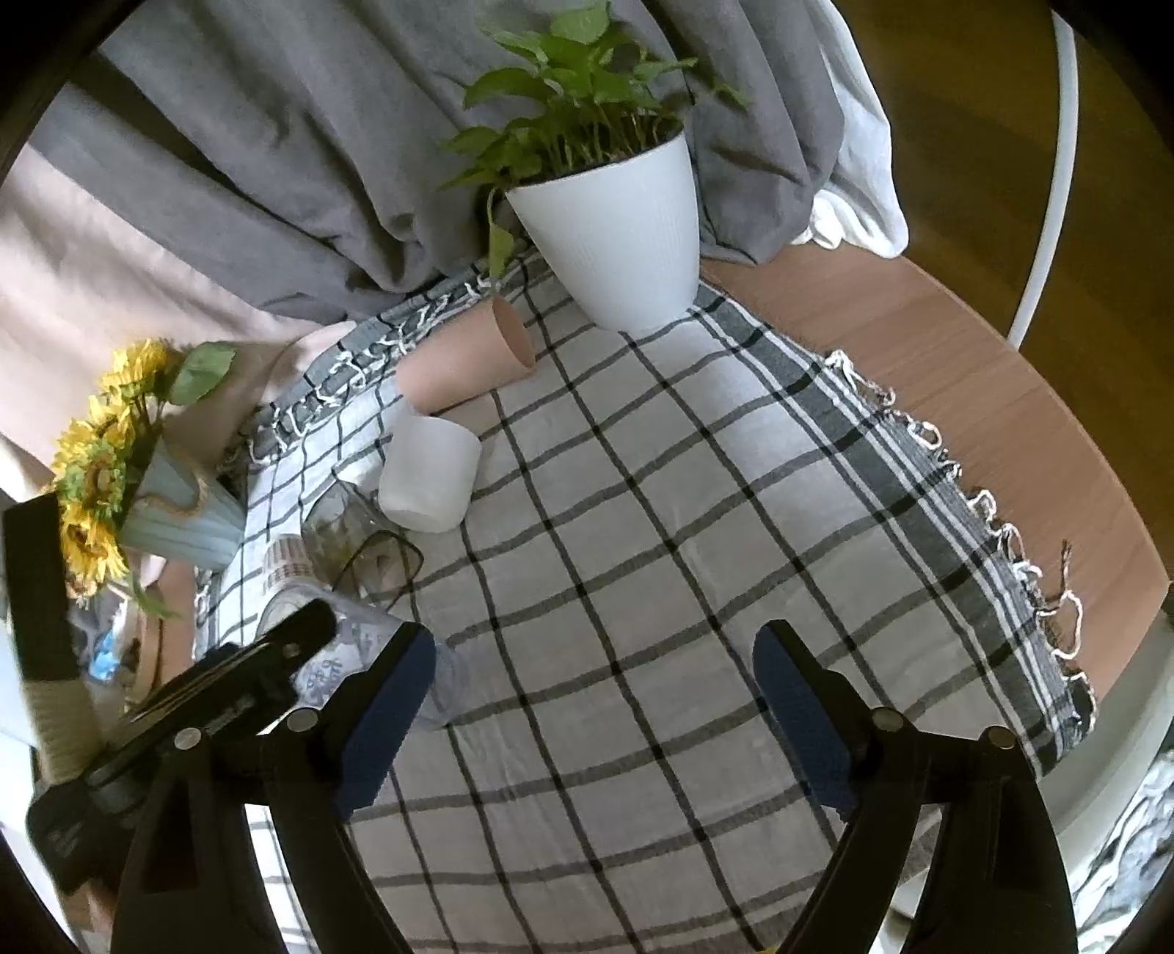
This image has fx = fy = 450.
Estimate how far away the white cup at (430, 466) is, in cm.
30.1
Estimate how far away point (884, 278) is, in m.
0.308
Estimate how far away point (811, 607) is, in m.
0.215
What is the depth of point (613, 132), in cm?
24.0
